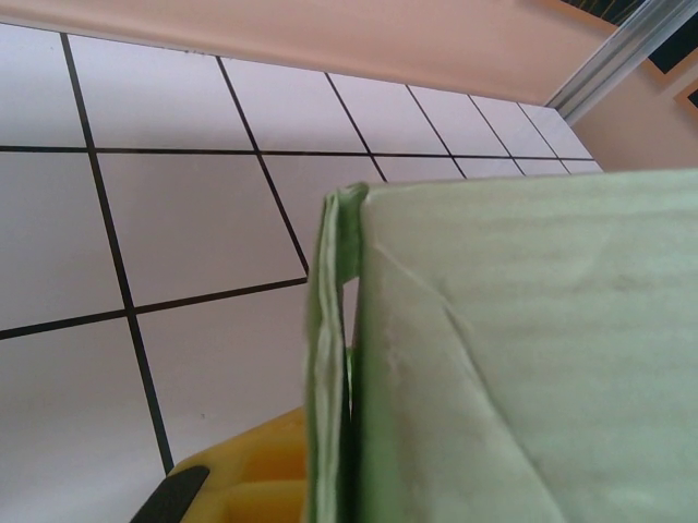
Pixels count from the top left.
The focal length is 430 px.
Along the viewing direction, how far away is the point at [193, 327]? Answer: Approximately 21.0 centimeters.
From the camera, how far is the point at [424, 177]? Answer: 37.1 centimeters, roughly.
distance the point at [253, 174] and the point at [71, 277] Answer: I get 12.5 centimeters.
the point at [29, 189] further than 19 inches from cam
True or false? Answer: false
